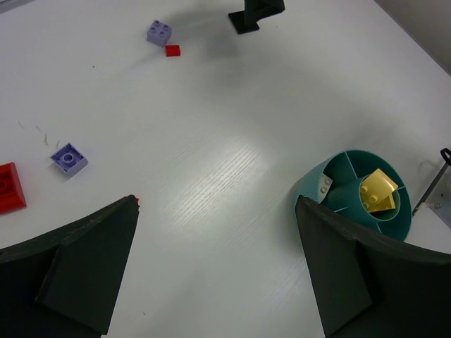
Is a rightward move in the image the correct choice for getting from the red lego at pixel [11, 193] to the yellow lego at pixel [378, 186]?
yes
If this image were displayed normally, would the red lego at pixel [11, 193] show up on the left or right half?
left
